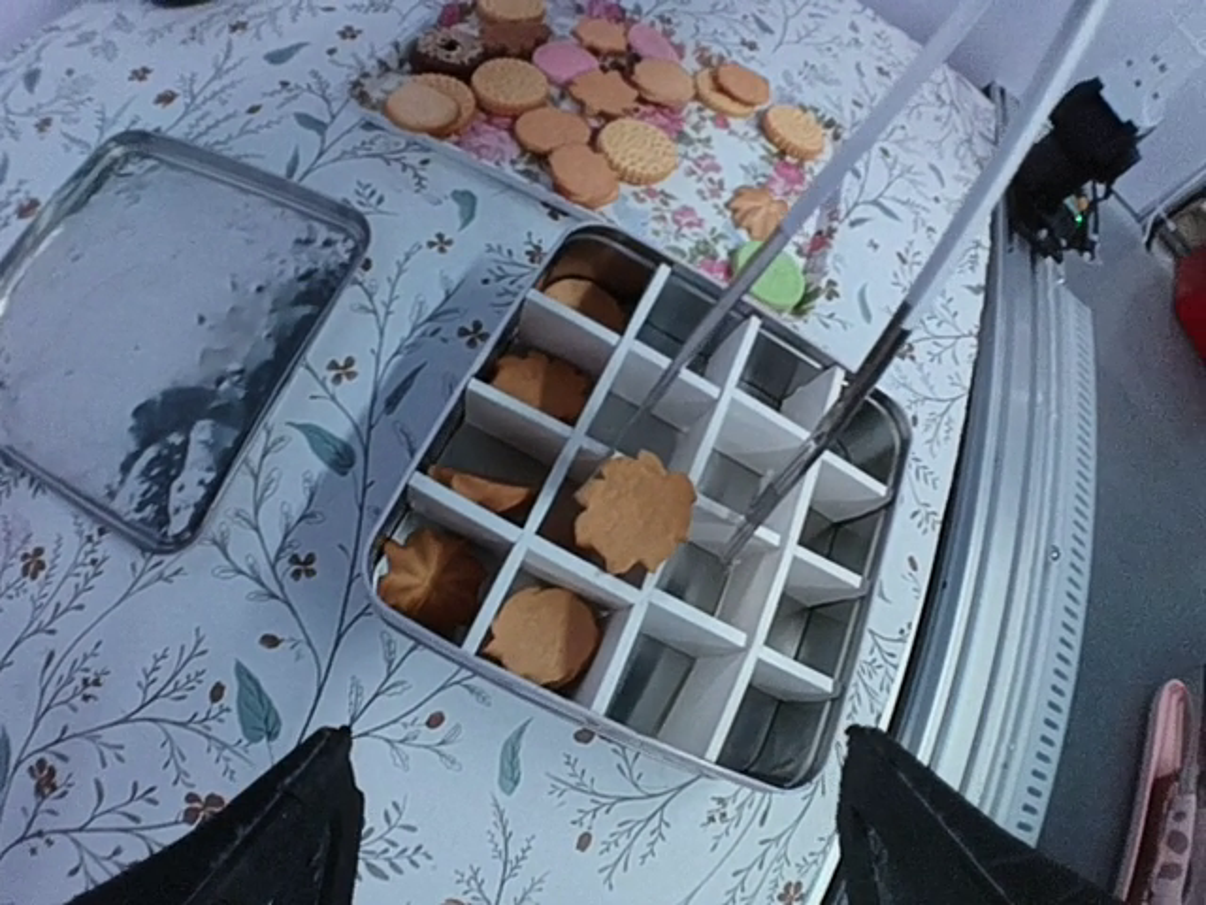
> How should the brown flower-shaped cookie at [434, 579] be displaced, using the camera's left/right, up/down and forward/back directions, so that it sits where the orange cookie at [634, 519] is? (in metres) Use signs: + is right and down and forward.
+0.072, -0.024, -0.008
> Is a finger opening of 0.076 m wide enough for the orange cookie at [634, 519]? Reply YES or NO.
YES
